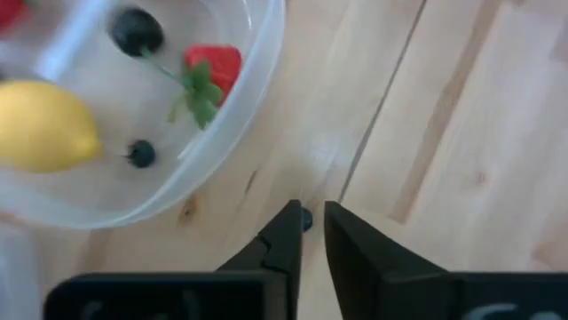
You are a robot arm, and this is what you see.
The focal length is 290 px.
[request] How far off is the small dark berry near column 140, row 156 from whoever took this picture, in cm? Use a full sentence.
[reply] In camera coordinates, the small dark berry near column 140, row 156 has a depth of 19.1 centimeters.
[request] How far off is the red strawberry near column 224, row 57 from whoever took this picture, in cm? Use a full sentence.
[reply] In camera coordinates, the red strawberry near column 224, row 57 has a depth of 17.5 centimeters.
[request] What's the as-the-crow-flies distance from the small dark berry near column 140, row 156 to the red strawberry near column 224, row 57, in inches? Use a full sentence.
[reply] The small dark berry near column 140, row 156 and the red strawberry near column 224, row 57 are 3.4 inches apart.
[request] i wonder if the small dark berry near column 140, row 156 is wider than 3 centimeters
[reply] no
